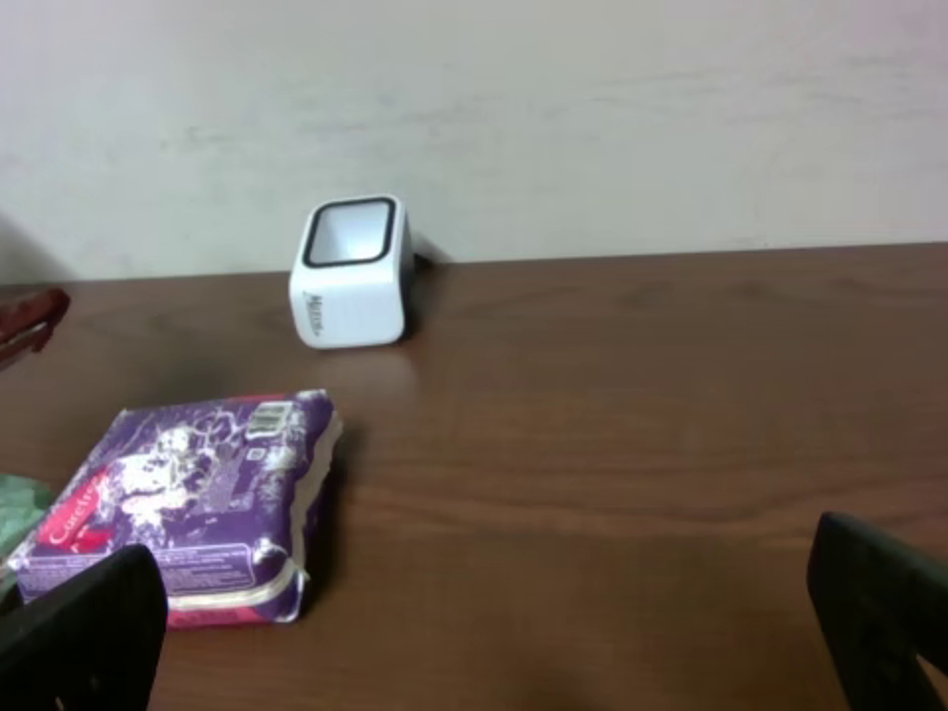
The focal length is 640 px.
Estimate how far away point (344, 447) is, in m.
0.406
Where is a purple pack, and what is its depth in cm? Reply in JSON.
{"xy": [200, 476], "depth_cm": 30.3}
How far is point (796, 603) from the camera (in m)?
0.270
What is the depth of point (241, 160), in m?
0.624
